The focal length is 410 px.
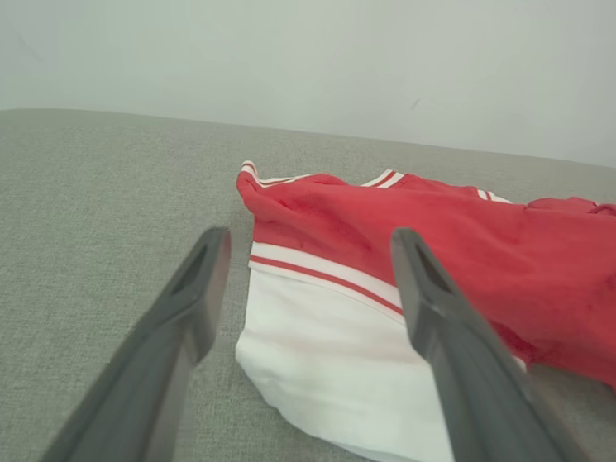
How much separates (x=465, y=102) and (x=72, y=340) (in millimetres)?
659

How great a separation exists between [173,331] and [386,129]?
0.652 metres

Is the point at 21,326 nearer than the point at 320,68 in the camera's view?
Yes

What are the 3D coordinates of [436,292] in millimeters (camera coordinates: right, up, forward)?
(28, -13, 88)

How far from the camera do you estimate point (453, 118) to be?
680 millimetres

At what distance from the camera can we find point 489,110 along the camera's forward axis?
0.677 metres

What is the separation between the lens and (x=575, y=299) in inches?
7.64

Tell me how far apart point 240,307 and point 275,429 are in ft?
0.232

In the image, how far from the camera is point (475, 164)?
44.4 cm

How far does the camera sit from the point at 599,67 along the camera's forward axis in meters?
0.651

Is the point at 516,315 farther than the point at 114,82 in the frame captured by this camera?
No

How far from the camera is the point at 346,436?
0.571ft

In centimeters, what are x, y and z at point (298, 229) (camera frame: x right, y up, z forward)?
(-0.6, 0.1, 24.0)

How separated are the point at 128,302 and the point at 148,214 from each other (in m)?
0.082

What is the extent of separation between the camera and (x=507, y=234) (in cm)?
22.6

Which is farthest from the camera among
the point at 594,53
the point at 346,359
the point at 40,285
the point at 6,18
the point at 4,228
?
the point at 594,53

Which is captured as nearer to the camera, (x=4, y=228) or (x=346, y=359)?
(x=346, y=359)

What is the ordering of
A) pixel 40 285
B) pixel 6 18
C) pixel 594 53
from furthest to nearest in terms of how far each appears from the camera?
pixel 594 53 → pixel 6 18 → pixel 40 285

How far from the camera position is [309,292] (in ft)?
0.779

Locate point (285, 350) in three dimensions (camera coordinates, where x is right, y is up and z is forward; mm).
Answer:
(-11, -58, 195)

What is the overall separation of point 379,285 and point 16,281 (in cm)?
21.2

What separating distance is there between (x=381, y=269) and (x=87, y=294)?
0.169 metres

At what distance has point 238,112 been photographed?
642 mm
